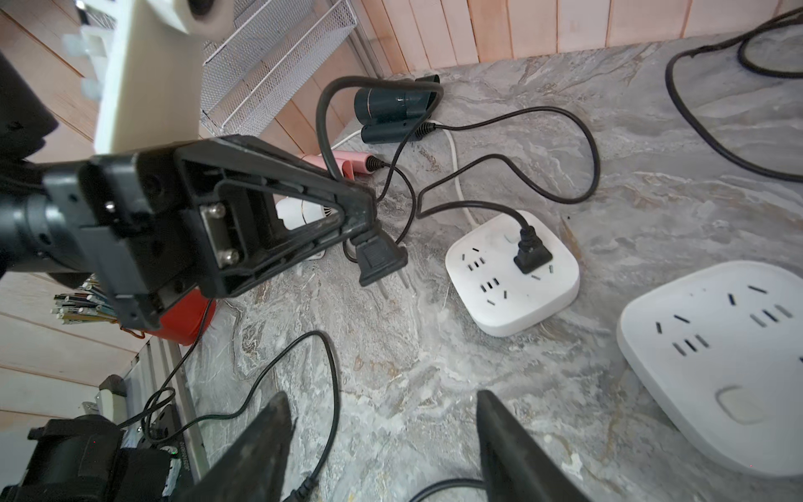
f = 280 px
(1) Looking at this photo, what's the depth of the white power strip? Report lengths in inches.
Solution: 9.8
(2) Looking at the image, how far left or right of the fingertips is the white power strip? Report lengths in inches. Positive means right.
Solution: 4.4
